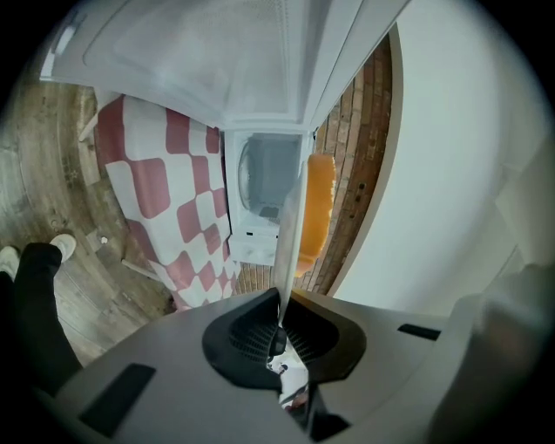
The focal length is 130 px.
(1) How far is the point at (344, 198) from me, looking through this camera? Measure in m. Just the number.
Solution: 0.714
(2) From the camera, how far is the point at (197, 179)? Measure in m. Just the number.
Solution: 0.257
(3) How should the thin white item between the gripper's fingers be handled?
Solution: Keep a steady, gentle grip on its edge and move it slowly so it doesn't tilt or slip.
(4) Compared with the point at (338, 105), is the point at (300, 241) closer to the camera? (Y/N)
Solution: Y.
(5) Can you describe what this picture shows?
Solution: A sideways wide-angle view from a gripper shows its black fingers in front of a thin white item and an orange object, with a checkered cloth, white appliance-like objects, a wood-look floor and a person's leg and shoes nearby.
(6) Checking: how far is the spot at (318, 214) from my camera right now? Measure in m. Just the number.
Solution: 0.090
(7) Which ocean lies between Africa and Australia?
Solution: The Indian Ocean lies between Africa and Australia.
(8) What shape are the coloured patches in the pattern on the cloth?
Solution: Roughly square
